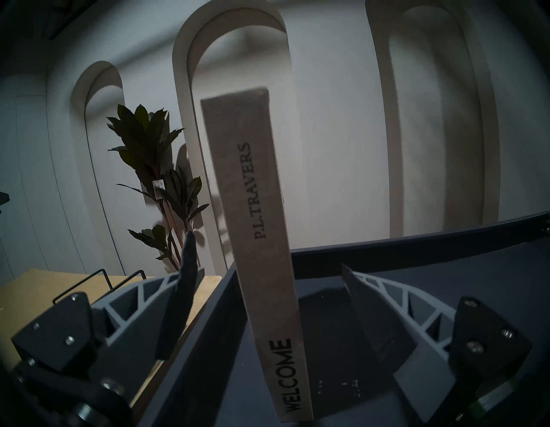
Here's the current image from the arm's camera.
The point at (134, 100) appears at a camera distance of 55.8 inches.
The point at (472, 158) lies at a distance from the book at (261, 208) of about 72.7 inches.
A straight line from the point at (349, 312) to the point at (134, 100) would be 74.7 inches long.
